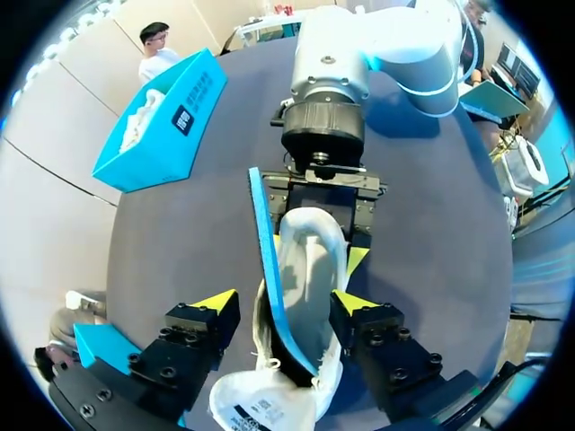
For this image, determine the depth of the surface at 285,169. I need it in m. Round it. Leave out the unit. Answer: 0.30
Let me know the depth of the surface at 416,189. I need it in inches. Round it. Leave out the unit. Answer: 9
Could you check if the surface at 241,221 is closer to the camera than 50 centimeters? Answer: Yes.
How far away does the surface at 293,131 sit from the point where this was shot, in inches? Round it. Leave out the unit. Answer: 5
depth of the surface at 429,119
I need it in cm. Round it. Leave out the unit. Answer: 26
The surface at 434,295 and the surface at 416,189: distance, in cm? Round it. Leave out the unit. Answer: 16
